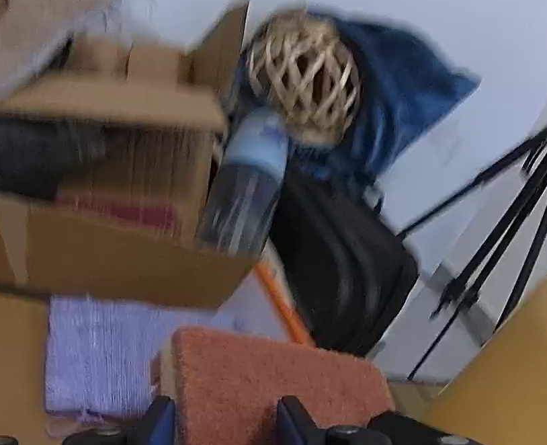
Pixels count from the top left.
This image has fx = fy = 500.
Let me check the distance from the spot at pixel 201,192 to the lilac cloth located at 93,356.
(A) 657 mm
(B) 409 mm
(C) 254 mm
=> C
Estimate the camera's range to the cardboard box located at 19,232.
(A) 286 mm
(B) 149 mm
(C) 78 mm
=> A
In this photo, does the spot at pixel 367,204 lie less than 1000 mm from the point the shot was taken from?
(A) Yes
(B) No
=> A
